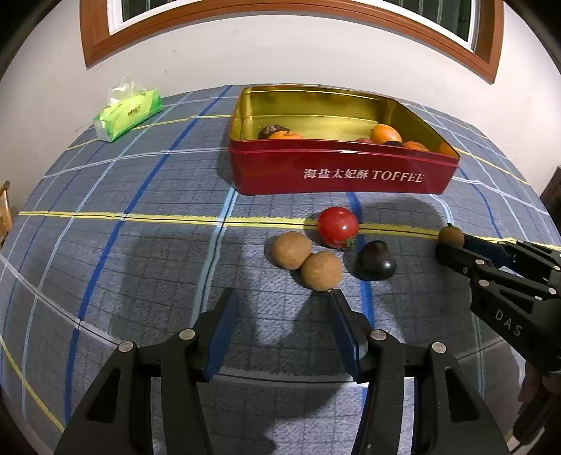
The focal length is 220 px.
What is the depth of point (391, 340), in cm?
6.9
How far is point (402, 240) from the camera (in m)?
0.154
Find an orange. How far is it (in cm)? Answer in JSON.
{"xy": [382, 133], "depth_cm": 21.2}
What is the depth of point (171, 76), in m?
0.467
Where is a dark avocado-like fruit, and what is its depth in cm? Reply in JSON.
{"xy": [377, 264], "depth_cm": 12.2}
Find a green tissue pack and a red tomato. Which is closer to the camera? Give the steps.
Green tissue pack: at (131, 105), depth ≈ 27.0 cm
Red tomato: at (337, 225), depth ≈ 13.4 cm
Depths: 13.4 < 27.0
Closer to the camera: red tomato
